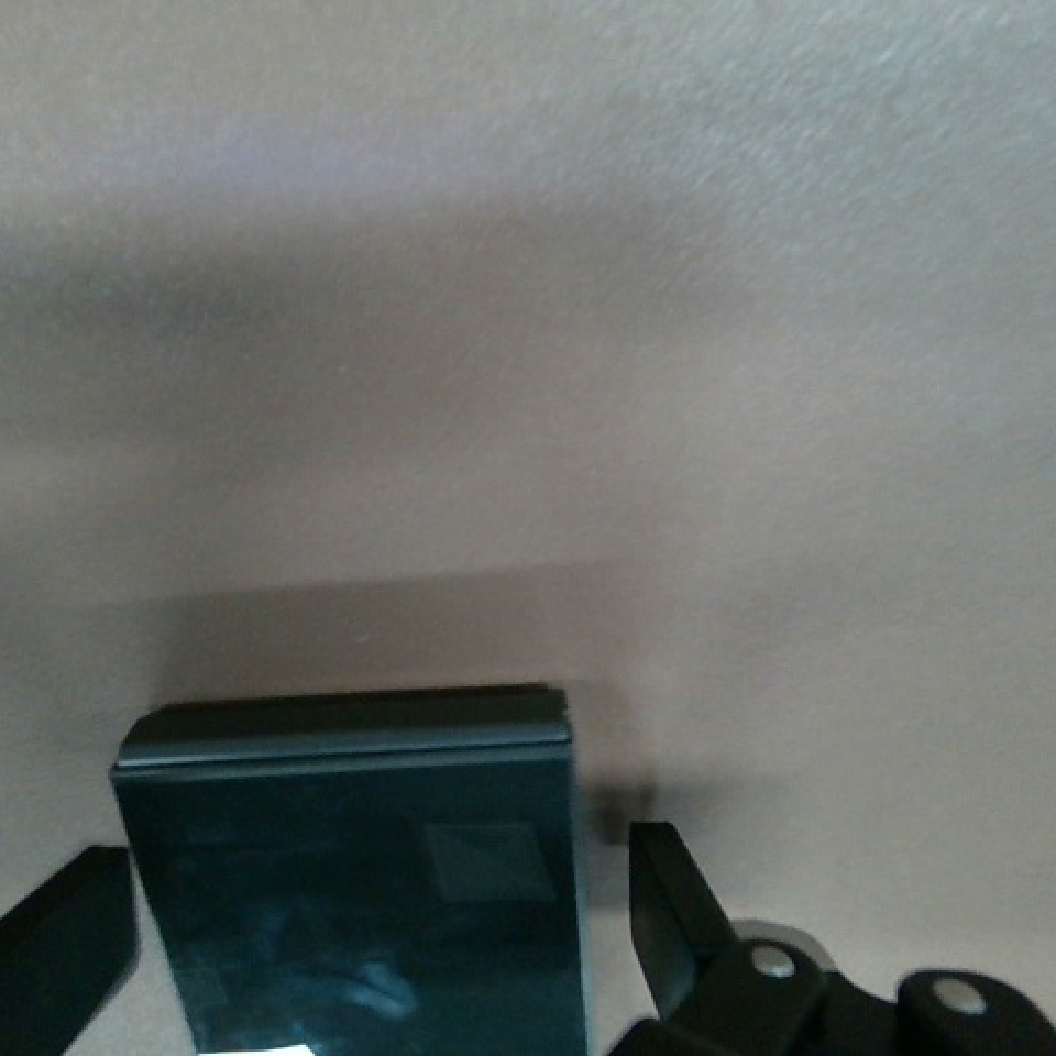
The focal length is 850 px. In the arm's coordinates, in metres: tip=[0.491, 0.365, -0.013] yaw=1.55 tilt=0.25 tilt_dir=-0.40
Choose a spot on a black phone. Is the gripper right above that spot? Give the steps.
Black phone: at (355, 883)
Going straight down, the gripper lands at: (380, 841)
Gap right in the image ≈ 0.000 m
Gap up in the image ≈ 0.015 m (measured in the arm's xy plane; from this camera angle, the point appears below the landing spot)
Image right, in the arm's axes = (cos(yaw), sin(yaw)) = (cos(1.55), sin(1.55)) = (0.021, 1.000)
Image up, in the arm's axes = (-sin(yaw), cos(yaw)) = (-1.000, 0.021)
Move = gap right × image right + gap up × image up = 0.000 × (0.021, 1.000) + 0.015 × (-1.000, 0.021) = (-0.015, 0.000) m
Goal = tip + move = (0.491, 0.365) + (-0.015, 0.000) = (0.476, 0.365) m
Distance to move = √((-0.015)² + 0.000²) = 0.015 m
Lined up (within 0.02 m)? 0.015 < 0.02, so yes
